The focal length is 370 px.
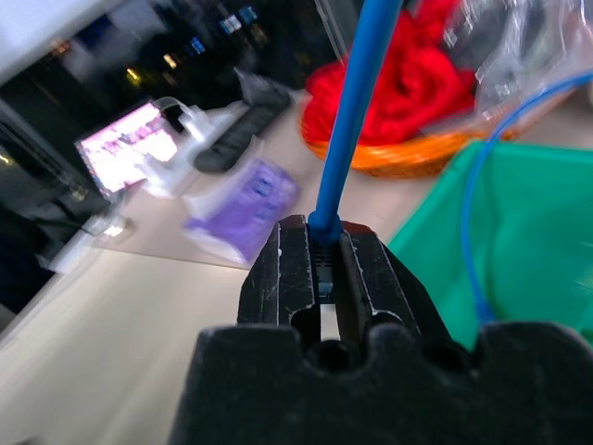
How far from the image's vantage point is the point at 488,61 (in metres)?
0.29

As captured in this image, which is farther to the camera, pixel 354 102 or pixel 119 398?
pixel 119 398

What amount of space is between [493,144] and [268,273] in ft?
0.74

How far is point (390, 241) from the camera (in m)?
0.23

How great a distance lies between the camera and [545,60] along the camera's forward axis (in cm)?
25.7

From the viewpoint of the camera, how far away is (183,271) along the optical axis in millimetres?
471

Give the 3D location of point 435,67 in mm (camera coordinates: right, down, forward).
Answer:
(129, -136, 329)

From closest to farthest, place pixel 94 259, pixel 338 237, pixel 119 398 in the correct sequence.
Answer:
pixel 338 237
pixel 119 398
pixel 94 259

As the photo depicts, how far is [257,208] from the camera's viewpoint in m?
0.42

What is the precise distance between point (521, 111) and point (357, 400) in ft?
0.82

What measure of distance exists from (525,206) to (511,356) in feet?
0.72

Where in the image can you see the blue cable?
(357, 93)

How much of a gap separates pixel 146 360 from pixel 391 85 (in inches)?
14.64

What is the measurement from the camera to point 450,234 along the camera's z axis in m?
0.25

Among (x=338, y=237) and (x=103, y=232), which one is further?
(x=103, y=232)

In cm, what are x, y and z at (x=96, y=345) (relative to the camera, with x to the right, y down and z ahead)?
(-23.8, 15.4, 44.9)

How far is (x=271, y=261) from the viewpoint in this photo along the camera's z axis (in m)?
0.08

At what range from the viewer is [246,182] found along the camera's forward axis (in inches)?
16.45
